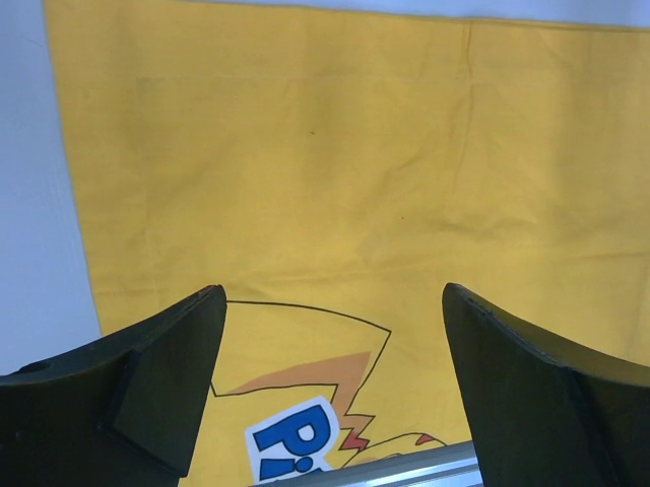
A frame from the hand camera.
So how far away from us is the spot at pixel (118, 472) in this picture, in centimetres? Roughly 7.9 cm.
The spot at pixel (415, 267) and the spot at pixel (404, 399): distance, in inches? Roughly 5.2 in.
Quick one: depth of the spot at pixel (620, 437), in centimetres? Roughly 5.7 cm.
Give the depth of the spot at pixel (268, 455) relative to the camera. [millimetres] Roughly 354 mm.
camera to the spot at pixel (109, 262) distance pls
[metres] Roughly 0.272 m.
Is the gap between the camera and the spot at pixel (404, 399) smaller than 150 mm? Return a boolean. False
